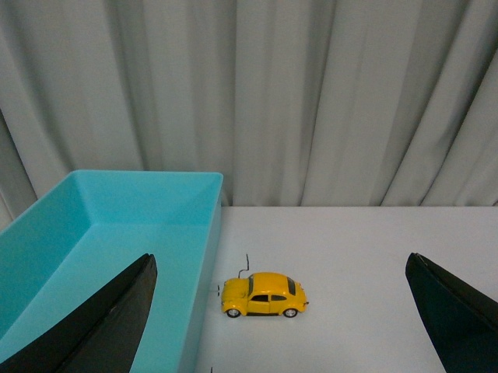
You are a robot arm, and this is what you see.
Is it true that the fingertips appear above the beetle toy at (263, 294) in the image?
yes

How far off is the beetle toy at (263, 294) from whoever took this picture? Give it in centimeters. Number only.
36.3

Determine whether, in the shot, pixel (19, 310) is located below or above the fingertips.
below

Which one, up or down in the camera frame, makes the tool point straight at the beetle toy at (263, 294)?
down

